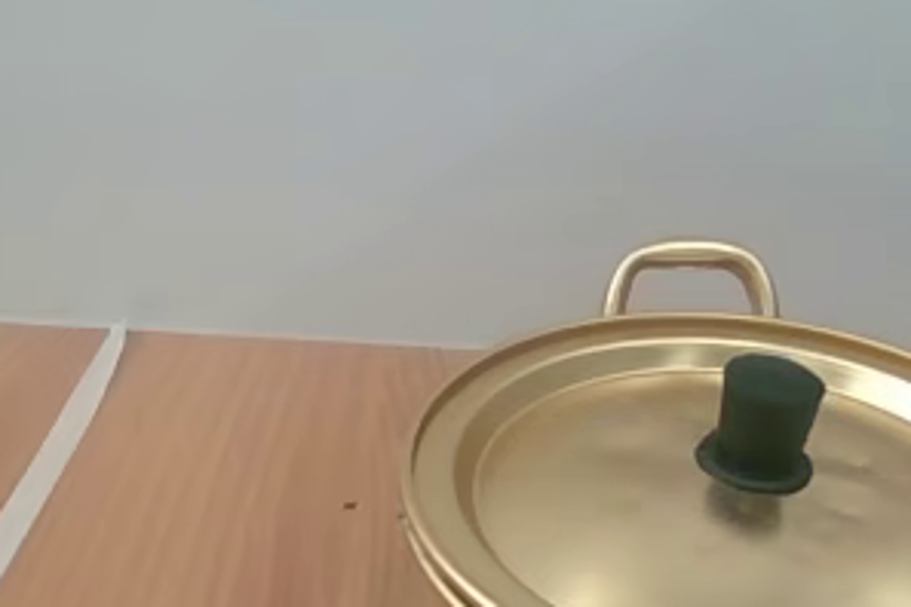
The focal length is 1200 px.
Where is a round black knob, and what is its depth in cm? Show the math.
Location: (771, 397)
Edge pixels: (750, 492), (770, 358)
Size in pixels = sqrt((770 - 750)^2 + (492 - 358)^2) = 135 px
Physical size: about 3.1 cm
Distance from the camera = focal length * physical size / size in pixels = 1200 * 3.1 / 135 = 27.6 cm
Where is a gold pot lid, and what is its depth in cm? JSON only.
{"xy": [599, 498], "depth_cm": 27.6}
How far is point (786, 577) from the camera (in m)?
0.25
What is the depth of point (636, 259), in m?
0.36
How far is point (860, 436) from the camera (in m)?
0.31
